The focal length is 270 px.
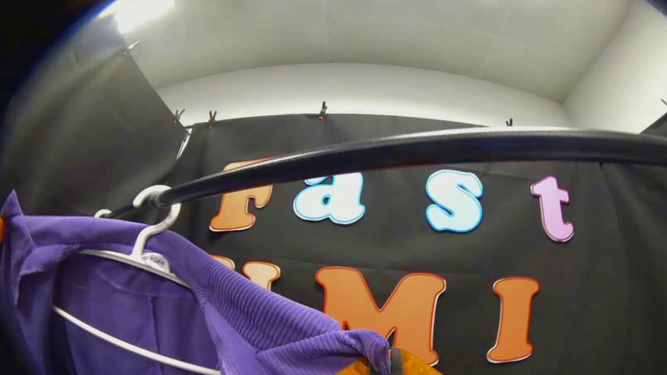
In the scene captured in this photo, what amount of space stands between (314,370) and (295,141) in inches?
40.13

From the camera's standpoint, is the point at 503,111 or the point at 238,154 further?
the point at 503,111

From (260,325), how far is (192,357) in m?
0.121

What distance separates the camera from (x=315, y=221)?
0.860 m

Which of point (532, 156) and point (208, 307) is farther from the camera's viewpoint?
point (208, 307)

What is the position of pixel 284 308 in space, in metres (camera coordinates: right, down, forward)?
(-0.033, 0.083, 0.149)

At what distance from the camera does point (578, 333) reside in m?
0.475

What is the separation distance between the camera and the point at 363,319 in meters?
0.644

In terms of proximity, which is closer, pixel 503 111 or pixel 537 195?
pixel 537 195

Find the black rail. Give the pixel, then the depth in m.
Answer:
[445,148], 0.126 m

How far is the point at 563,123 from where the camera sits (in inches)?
67.67

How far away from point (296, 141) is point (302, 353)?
1.010 metres

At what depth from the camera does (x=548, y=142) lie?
0.100m

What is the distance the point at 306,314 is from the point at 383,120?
3.635 feet

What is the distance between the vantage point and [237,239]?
849 millimetres

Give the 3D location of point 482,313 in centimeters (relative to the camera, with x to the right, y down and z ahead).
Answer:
(42.3, 40.0, 59.3)

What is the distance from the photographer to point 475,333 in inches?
22.13

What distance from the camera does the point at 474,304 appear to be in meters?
0.613
